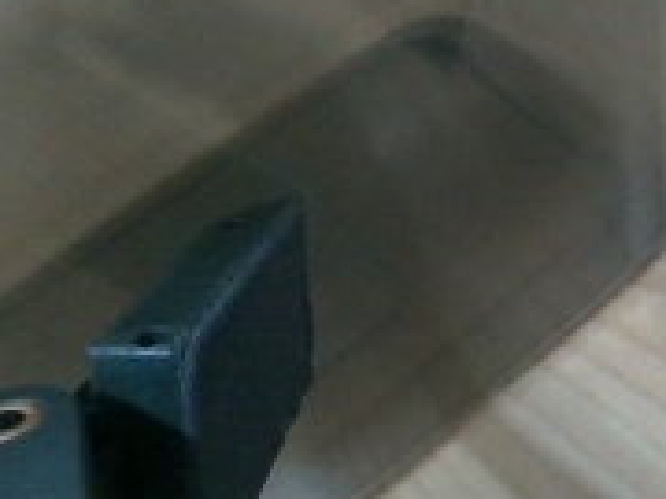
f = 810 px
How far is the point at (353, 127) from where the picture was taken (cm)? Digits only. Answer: 9.4
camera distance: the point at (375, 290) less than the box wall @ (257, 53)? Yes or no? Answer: no
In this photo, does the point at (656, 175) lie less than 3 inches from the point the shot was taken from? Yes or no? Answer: no
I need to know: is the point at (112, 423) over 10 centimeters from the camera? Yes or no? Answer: no
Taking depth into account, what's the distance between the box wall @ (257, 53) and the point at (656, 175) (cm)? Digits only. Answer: 9.4
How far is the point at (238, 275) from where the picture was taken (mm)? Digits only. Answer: 80
